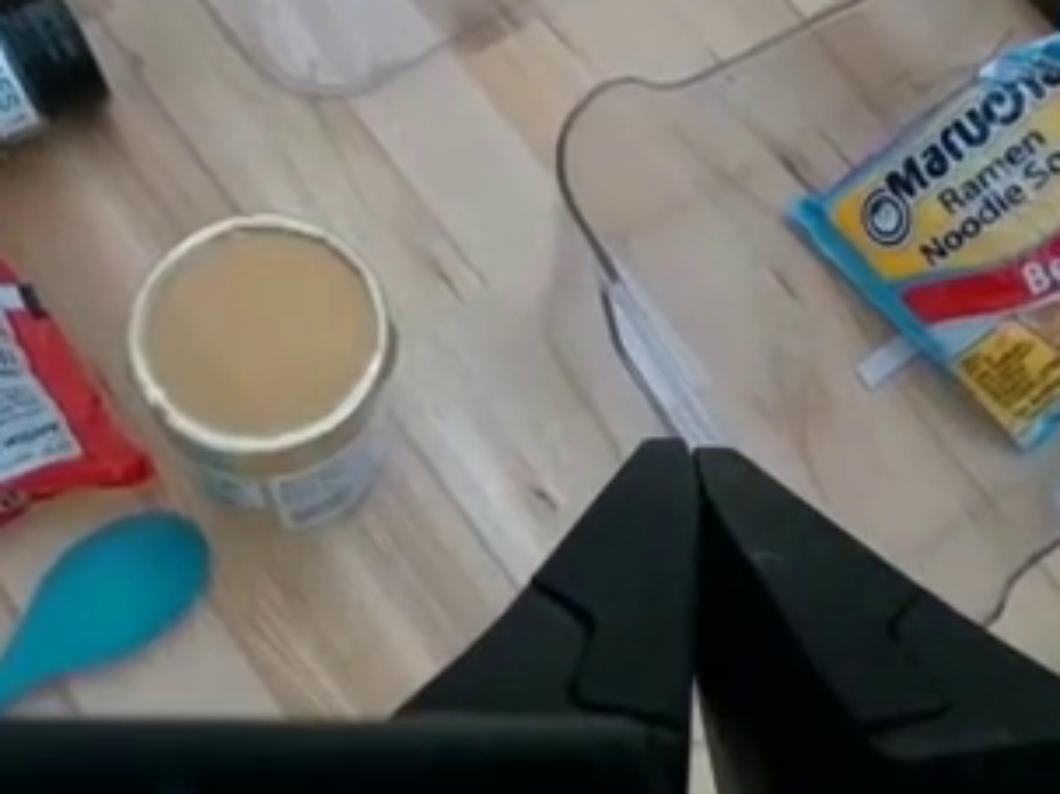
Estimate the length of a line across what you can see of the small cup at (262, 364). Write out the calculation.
True size ≈ 5.9 cm
Opposite edges: (126, 337), (387, 389)
Size in pixels = √((387 - 126)² + (389 - 337)²) = 266 px
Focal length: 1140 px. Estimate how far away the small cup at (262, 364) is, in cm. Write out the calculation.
Distance = focal length · true size / size in pixels = 1140 · 5.9 / 266 = 25.3 cm
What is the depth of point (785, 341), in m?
0.41
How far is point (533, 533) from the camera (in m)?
0.37
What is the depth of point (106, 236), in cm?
37.6
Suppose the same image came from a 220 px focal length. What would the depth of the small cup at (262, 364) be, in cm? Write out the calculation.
Distance = focal length · true size / size in pixels = 220 · 5.9 / 266 = 4.9 cm
